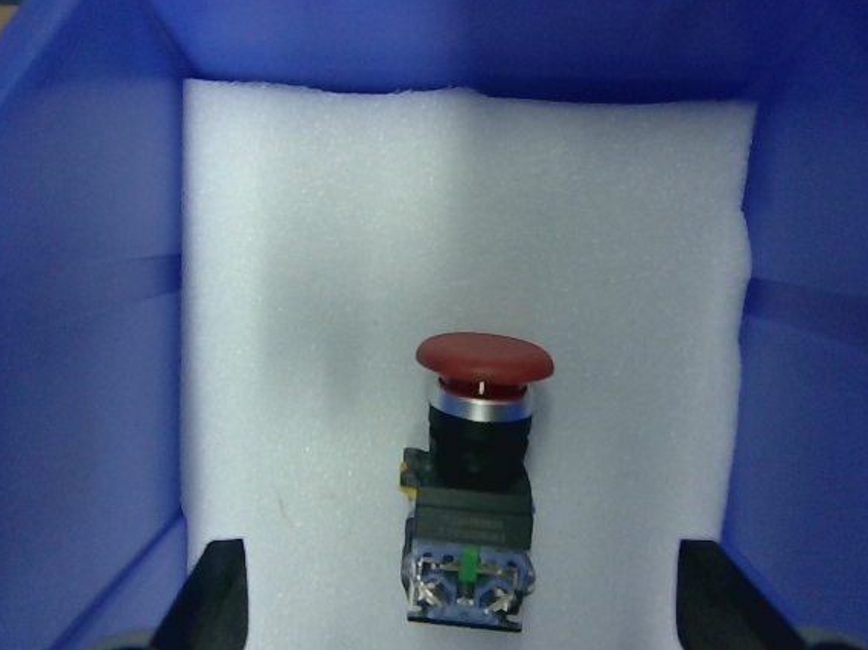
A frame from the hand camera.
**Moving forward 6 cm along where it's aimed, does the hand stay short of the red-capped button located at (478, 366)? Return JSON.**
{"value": false}

